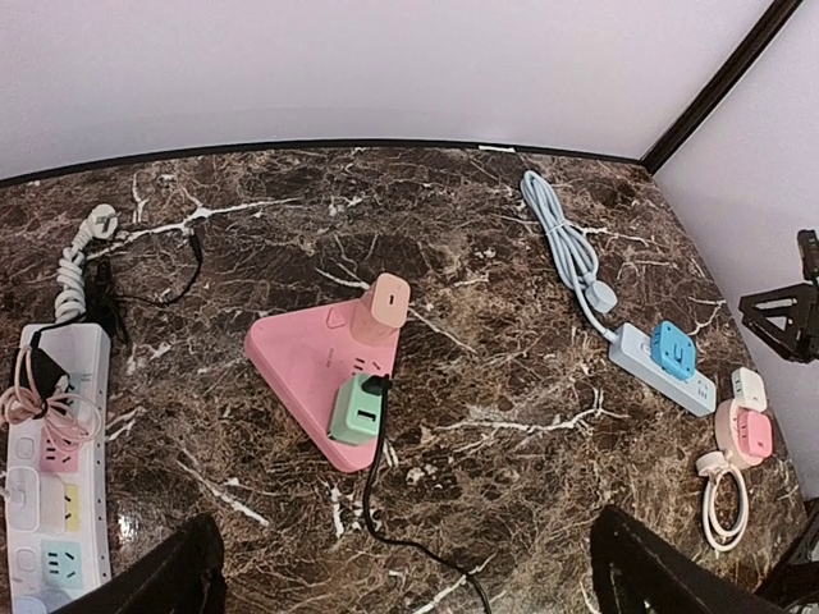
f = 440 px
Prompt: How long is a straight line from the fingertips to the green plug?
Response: approximately 181 mm

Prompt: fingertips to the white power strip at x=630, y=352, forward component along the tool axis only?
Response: approximately 319 mm

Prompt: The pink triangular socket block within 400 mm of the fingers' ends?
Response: yes

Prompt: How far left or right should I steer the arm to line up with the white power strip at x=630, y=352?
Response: right: 251 mm

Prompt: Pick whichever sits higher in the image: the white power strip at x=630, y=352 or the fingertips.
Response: the white power strip at x=630, y=352

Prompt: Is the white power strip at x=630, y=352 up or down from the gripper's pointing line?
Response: down

